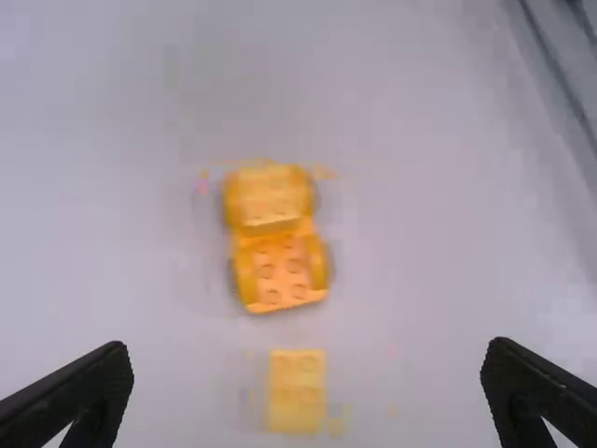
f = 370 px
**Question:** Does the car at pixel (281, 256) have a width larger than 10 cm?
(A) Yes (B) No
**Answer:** (B) No

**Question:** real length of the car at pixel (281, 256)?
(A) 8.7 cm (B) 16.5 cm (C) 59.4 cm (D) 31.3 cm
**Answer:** (A) 8.7 cm

